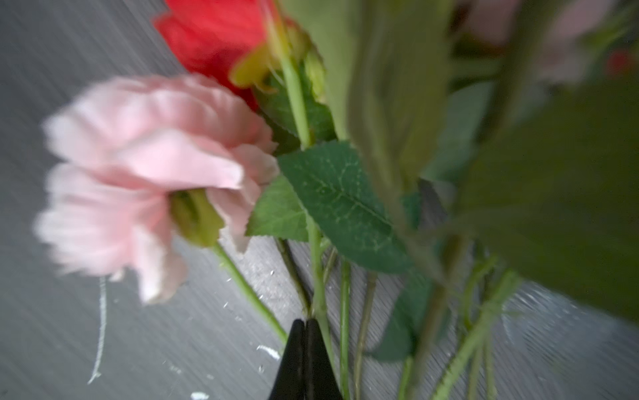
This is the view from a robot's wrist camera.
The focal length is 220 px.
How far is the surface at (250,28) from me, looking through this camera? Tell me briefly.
It's roughly 6.4 cm from the lens.
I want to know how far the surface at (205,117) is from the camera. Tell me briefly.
Approximately 6.9 cm.
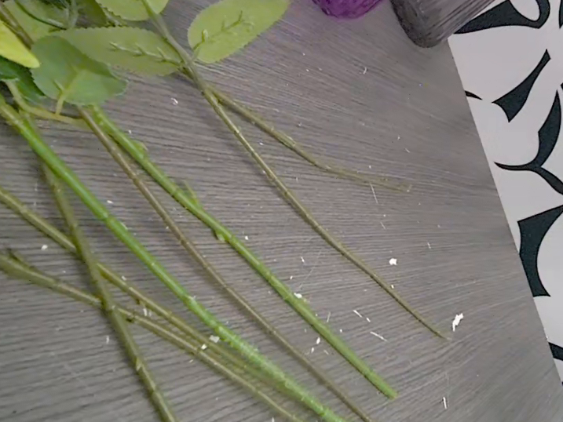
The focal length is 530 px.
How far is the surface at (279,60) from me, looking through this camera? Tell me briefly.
It's roughly 40.7 cm from the lens.
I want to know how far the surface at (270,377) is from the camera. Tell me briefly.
Approximately 29.8 cm.
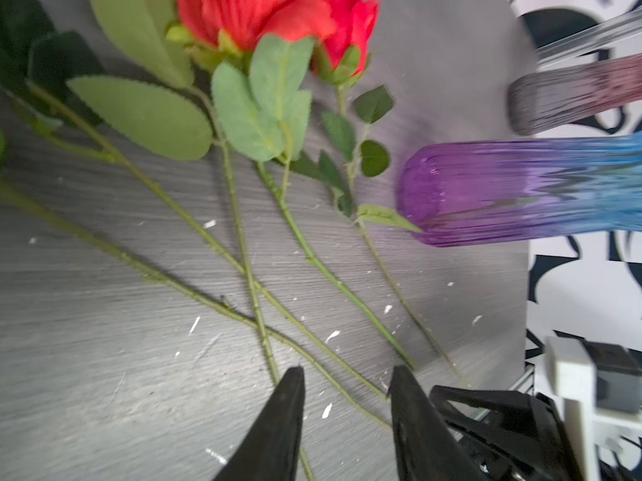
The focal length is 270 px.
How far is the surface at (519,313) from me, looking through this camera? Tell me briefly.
It's roughly 55.8 cm from the lens.
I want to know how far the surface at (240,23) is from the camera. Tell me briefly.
Approximately 13.1 cm.
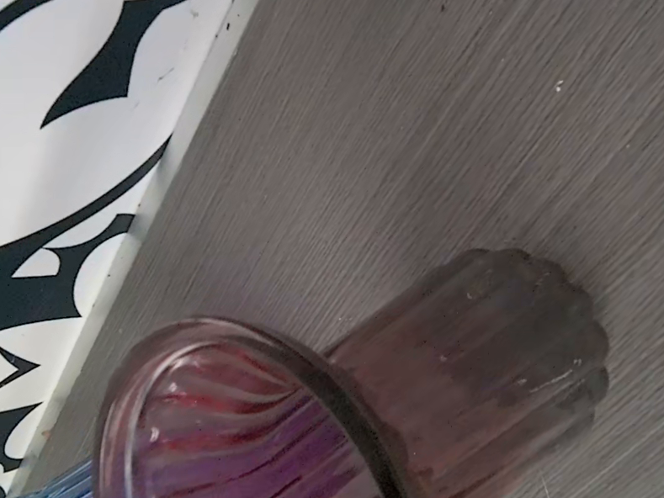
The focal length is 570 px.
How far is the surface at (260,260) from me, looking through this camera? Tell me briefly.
It's roughly 39.7 cm from the lens.
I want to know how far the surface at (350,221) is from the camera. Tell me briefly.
Approximately 35.6 cm.
